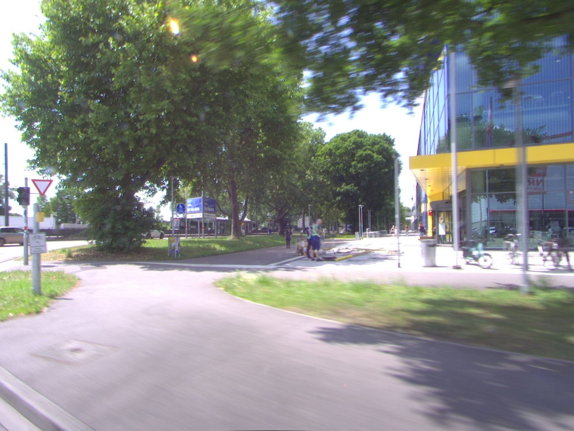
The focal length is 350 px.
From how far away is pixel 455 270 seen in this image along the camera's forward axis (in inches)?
494

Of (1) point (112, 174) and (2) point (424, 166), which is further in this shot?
(2) point (424, 166)

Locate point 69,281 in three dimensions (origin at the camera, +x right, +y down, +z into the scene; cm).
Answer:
(-578, 167, 903)

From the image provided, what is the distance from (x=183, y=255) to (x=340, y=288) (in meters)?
14.6

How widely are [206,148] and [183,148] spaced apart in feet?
7.65

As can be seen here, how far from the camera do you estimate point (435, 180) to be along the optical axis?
81.3 ft

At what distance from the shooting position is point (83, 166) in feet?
63.6

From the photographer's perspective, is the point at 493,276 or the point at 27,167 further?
the point at 27,167

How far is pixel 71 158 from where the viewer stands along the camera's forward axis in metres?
16.8

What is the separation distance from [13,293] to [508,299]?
10.5 metres

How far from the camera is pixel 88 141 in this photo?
1688 centimetres

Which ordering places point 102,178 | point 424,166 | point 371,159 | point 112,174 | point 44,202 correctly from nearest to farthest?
point 112,174 < point 102,178 < point 424,166 < point 371,159 < point 44,202

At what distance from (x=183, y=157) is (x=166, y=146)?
3.93m

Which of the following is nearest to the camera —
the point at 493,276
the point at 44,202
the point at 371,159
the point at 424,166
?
the point at 493,276

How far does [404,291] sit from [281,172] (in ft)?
81.2

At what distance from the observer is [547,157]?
18209 mm

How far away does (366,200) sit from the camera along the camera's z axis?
199ft

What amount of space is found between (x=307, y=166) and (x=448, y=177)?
3705 centimetres

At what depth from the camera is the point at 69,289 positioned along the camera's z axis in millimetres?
8387

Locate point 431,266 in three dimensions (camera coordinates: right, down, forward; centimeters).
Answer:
(532, 180, 1326)

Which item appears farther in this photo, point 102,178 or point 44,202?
point 44,202

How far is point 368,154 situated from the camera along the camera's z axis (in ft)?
180

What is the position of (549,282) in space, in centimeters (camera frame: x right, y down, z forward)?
(551, 136, 771)
